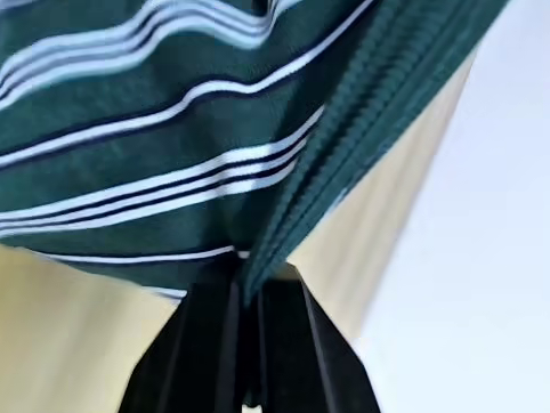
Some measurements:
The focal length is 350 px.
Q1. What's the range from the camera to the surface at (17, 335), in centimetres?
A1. Around 21.5 centimetres

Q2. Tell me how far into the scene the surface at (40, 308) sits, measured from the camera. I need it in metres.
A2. Around 0.223 metres

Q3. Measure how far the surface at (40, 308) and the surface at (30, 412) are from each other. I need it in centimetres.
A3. Around 8.1 centimetres

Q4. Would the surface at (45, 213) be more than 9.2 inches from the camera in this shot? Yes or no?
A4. No

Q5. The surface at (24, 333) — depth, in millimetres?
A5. Around 218 millimetres

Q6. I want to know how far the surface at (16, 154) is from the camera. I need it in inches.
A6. Around 5.1 inches

